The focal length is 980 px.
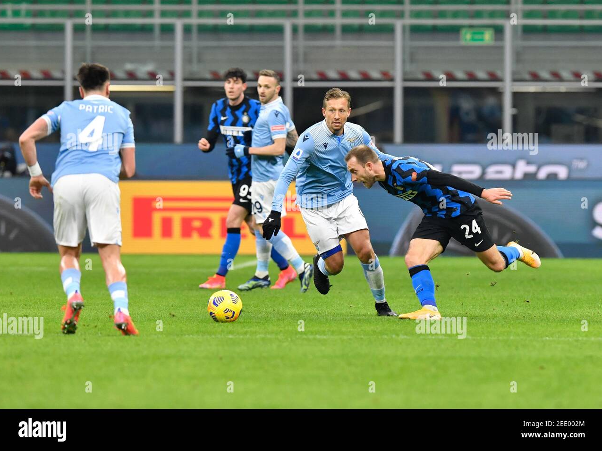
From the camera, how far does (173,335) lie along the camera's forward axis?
6930 mm

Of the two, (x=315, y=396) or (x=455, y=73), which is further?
(x=455, y=73)

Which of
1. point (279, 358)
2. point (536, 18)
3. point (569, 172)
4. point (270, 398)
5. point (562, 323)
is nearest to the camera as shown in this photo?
point (270, 398)

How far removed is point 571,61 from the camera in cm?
1976

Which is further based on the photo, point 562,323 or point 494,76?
point 494,76

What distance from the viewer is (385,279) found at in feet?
40.0

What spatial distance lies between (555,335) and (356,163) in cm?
193

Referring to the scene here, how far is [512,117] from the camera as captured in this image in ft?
59.2

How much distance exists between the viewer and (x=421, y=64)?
18.0 m

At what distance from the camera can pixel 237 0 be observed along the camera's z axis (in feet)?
72.6

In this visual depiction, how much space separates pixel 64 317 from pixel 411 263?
276 cm

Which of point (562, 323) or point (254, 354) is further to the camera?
point (562, 323)

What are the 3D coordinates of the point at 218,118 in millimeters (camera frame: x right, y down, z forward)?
(-921, -1199, 11008)

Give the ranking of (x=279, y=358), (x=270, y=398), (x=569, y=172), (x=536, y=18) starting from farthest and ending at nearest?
(x=536, y=18)
(x=569, y=172)
(x=279, y=358)
(x=270, y=398)

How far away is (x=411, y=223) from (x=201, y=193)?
3.45m

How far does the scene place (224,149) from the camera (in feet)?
53.7

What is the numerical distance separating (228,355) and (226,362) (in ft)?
0.69

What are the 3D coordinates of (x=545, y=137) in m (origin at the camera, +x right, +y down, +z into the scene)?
(4.99, -1.80, 20.01)

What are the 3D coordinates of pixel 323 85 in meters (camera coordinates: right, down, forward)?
(0.41, -2.54, 17.72)

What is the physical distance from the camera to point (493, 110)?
2008 cm

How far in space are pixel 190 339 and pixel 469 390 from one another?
2351 millimetres

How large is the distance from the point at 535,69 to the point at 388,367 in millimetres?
14586

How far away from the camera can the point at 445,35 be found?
2078cm
